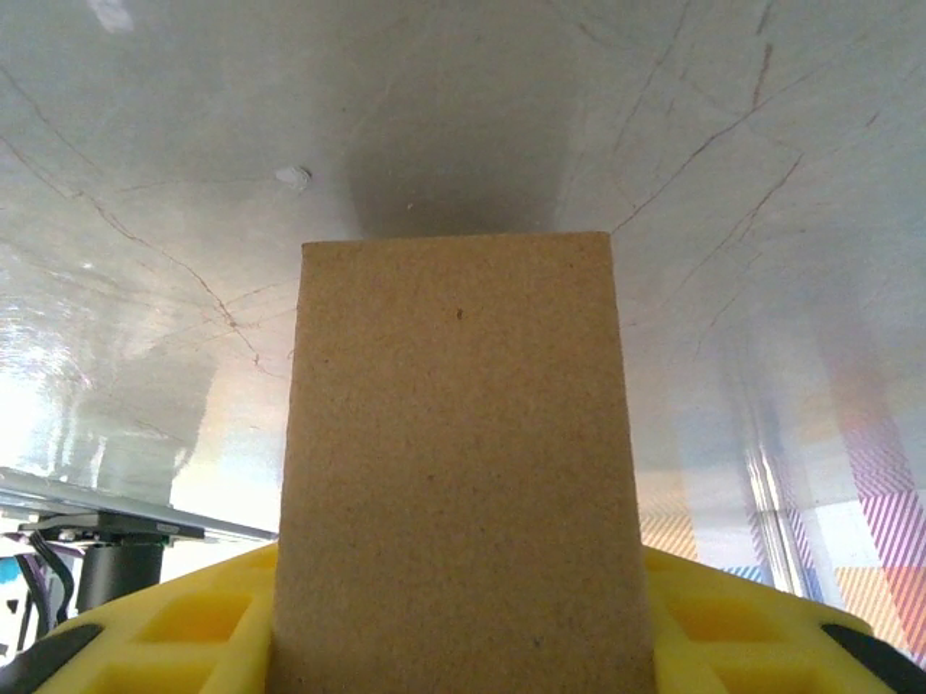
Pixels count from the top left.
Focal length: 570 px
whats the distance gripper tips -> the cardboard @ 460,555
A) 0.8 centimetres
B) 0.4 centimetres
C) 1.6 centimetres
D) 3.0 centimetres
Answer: D
